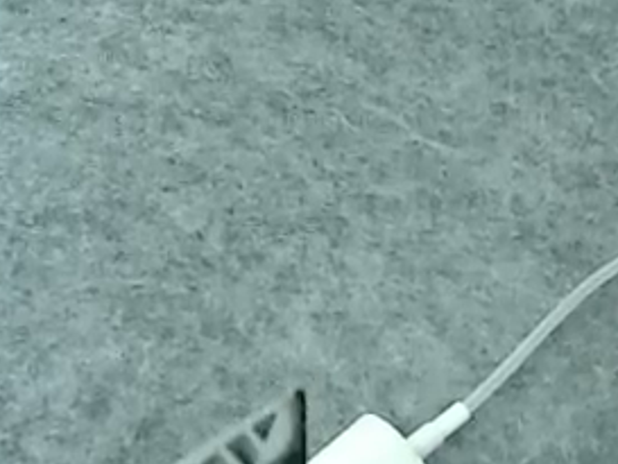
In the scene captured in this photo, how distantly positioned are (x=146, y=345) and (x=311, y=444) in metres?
0.039

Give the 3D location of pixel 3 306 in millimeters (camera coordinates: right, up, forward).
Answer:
(-61, -15, 212)

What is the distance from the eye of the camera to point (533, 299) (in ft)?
0.714

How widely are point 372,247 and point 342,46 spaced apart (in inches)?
2.16

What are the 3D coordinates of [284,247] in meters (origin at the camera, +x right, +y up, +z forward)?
(-0.005, -0.003, 0.221)

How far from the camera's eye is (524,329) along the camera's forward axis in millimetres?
214

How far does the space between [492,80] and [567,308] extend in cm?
6.2

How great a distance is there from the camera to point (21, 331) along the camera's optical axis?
0.689ft

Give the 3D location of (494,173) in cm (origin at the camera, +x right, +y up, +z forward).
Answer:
(4.3, 1.4, 23.3)

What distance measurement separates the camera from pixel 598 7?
25.9 centimetres

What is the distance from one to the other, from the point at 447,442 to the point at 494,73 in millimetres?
94

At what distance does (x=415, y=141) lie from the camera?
23.6 cm

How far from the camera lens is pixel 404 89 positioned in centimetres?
24.3

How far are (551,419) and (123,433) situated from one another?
0.085m

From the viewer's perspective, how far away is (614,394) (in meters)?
0.208

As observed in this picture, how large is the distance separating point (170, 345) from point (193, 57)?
2.84 inches

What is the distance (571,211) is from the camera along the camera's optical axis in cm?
22.9

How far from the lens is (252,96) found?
240 millimetres
